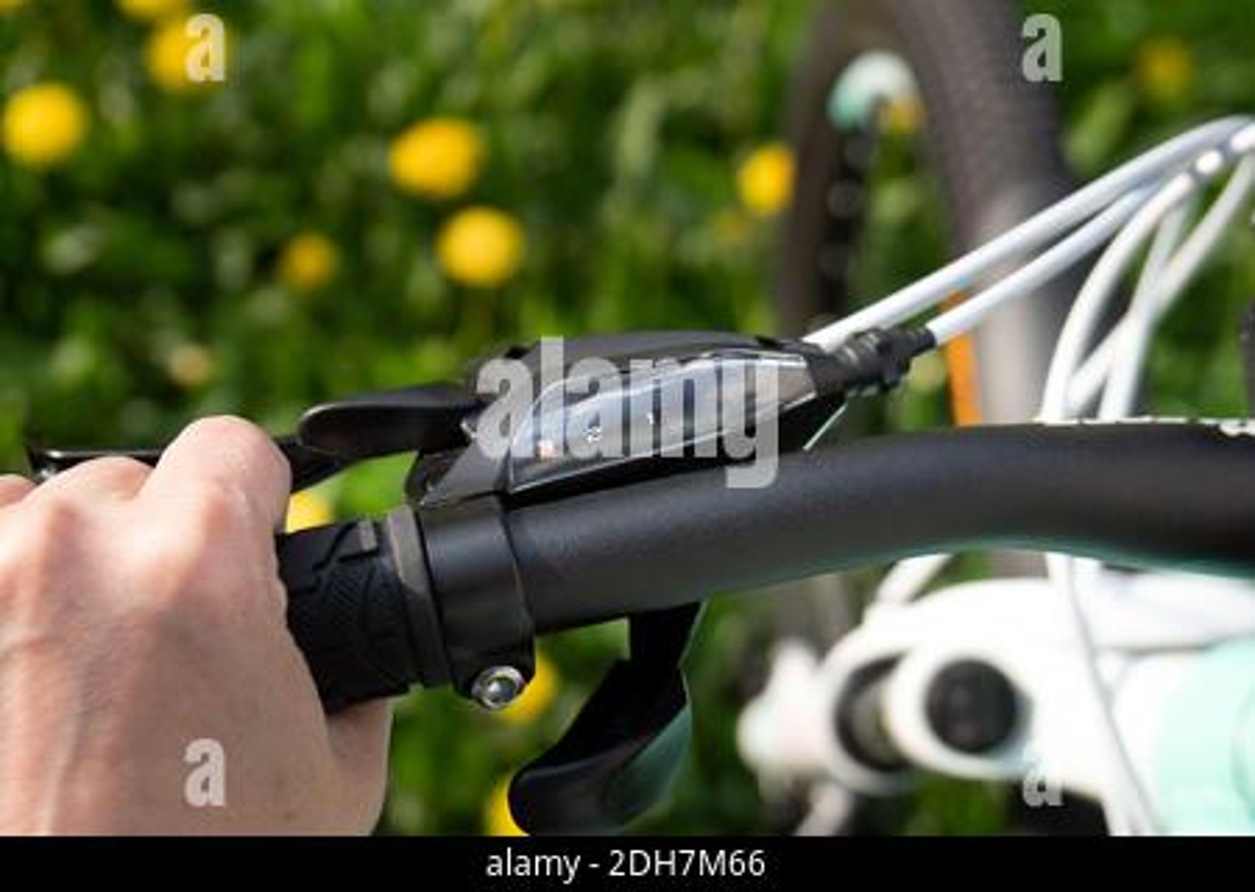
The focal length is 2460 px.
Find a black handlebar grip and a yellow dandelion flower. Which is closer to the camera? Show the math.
Black handlebar grip: at (363, 609), depth ≈ 43.1 cm
Yellow dandelion flower: at (436, 157), depth ≈ 105.0 cm
Compare the depths: 43.1 < 105.0
Answer: black handlebar grip
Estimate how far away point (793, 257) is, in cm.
95.5
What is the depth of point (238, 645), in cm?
41.3
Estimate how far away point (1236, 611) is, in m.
0.558
